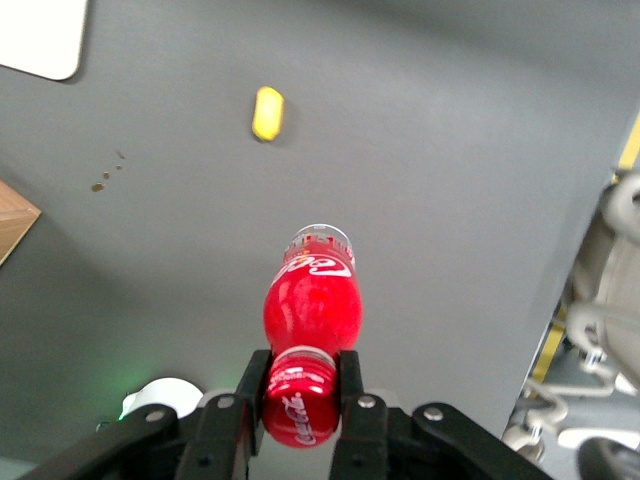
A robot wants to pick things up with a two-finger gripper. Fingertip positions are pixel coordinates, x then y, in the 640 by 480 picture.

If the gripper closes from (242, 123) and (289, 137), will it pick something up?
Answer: Yes

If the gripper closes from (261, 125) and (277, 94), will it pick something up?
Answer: No

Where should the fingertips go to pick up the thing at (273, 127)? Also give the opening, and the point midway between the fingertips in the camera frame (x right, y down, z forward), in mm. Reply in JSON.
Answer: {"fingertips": [[251, 112], [287, 118]], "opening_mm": 60, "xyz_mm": [-93, -211, 650]}

